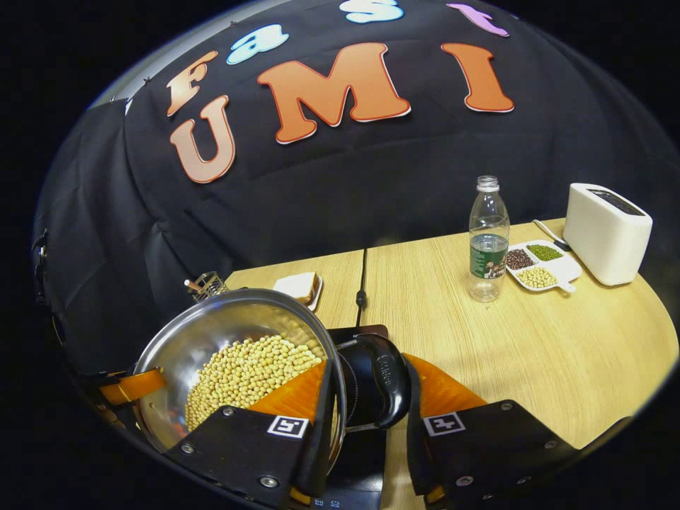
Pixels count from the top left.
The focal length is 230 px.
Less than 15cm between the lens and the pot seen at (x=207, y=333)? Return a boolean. False
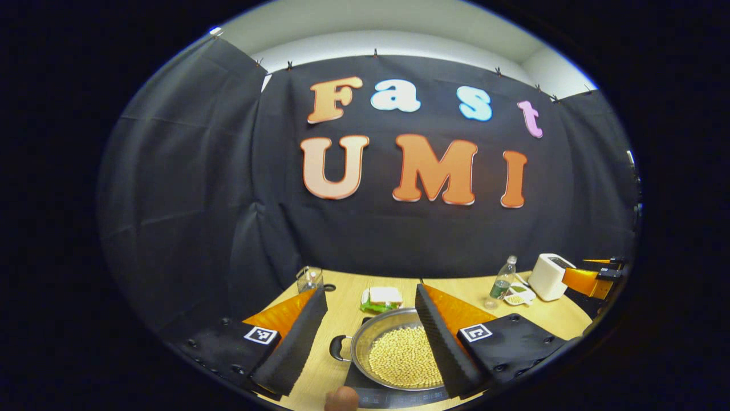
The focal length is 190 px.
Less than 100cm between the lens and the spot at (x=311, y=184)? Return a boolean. True
